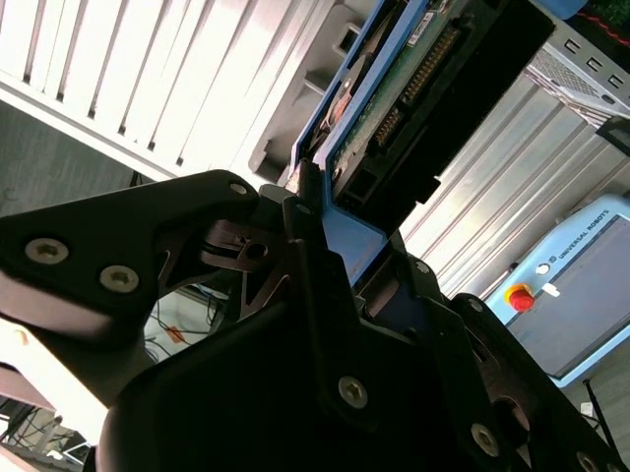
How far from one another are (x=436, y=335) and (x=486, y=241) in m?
0.501

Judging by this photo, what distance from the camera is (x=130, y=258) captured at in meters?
0.074

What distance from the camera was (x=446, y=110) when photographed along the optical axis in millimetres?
111

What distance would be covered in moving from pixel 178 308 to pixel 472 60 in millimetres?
1541

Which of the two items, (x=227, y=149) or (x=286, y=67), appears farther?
(x=227, y=149)

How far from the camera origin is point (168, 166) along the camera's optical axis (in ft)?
1.681

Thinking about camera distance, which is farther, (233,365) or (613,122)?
(613,122)

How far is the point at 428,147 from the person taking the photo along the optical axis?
0.117m

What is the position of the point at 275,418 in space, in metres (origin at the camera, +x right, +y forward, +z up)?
(-0.006, 0.063, -0.030)

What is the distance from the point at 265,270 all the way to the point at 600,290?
605 millimetres

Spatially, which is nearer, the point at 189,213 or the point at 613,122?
the point at 189,213

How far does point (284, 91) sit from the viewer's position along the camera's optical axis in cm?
45.6

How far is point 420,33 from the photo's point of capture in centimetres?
12.0

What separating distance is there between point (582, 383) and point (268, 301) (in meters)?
2.227

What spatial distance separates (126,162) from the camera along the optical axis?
51.0cm

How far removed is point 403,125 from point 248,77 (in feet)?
1.249

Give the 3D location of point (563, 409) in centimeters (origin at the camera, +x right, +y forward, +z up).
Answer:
(6.0, 9.3, -4.2)

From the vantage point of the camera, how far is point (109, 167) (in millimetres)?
1394

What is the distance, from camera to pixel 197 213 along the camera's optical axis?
0.306 ft

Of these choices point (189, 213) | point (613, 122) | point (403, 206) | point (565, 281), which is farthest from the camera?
point (565, 281)

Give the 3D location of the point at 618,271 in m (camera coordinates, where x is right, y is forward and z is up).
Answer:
(0.418, 0.528, -0.053)

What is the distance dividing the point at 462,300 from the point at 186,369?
0.089m

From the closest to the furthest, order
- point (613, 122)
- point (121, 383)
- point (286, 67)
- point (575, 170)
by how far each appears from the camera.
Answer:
point (121, 383) → point (613, 122) → point (286, 67) → point (575, 170)
